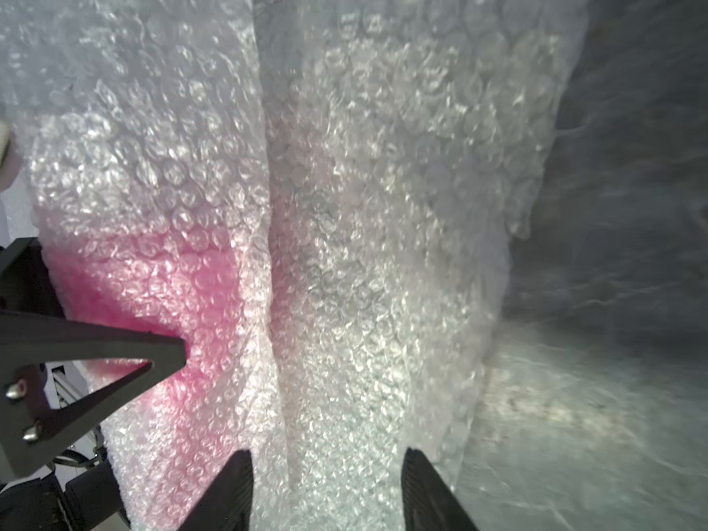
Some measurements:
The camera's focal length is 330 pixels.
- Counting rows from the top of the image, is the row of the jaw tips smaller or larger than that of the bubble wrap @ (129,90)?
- Larger
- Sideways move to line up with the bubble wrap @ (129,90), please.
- 2.8in to the left
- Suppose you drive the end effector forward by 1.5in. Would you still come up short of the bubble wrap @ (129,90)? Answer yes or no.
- Yes
